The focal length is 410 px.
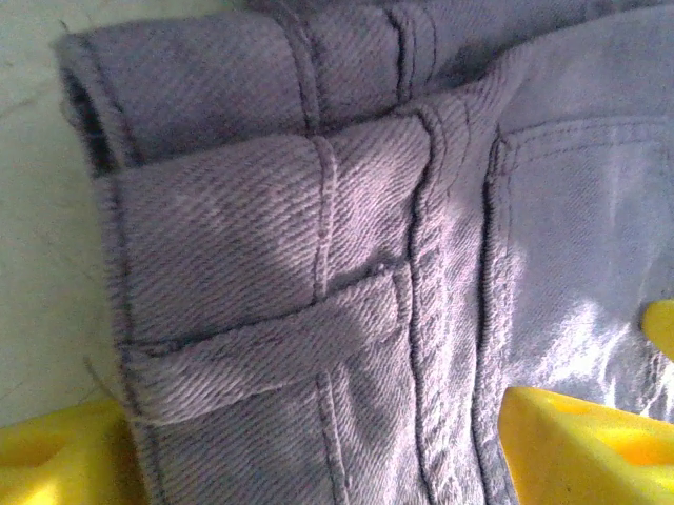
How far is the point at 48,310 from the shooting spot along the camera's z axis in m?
0.09

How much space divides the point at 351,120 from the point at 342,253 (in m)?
0.03

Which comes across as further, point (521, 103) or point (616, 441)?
point (521, 103)

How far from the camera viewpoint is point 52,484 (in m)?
0.06

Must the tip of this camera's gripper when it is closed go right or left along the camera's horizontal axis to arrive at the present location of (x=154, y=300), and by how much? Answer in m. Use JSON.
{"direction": "left", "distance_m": 0.029}

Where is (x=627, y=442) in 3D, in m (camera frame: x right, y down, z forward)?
(0.051, 0.032, 0.070)

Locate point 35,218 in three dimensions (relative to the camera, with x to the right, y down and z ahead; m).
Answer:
(-0.059, -0.007, 0.081)

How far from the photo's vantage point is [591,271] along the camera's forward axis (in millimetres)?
145

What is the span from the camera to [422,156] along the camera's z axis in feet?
0.28

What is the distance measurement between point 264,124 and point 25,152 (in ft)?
0.15

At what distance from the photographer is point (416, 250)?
91mm

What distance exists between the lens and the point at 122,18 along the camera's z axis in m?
0.08

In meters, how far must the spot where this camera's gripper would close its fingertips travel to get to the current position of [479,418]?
0.06

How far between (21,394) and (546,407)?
10.5 cm

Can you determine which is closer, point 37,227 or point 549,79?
point 37,227

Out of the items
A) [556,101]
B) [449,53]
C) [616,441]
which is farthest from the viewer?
[556,101]

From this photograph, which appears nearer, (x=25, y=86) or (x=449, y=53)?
(x=25, y=86)

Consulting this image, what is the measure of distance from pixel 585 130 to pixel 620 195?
0.04 m

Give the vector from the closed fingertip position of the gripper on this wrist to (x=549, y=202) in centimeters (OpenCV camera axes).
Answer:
(6.6, -5.1, 3.3)

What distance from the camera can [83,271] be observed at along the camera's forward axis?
87mm

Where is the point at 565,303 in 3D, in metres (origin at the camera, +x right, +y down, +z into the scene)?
(0.079, 0.017, 0.138)

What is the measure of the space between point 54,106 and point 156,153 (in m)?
0.03

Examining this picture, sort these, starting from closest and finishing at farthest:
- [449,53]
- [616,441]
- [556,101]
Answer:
1. [616,441]
2. [449,53]
3. [556,101]

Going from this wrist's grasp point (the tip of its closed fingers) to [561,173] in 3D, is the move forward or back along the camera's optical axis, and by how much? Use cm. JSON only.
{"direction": "forward", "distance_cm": 3.5}

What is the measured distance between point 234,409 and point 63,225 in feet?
0.17

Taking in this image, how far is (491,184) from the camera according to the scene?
0.11 metres

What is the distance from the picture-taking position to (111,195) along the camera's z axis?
0.199ft
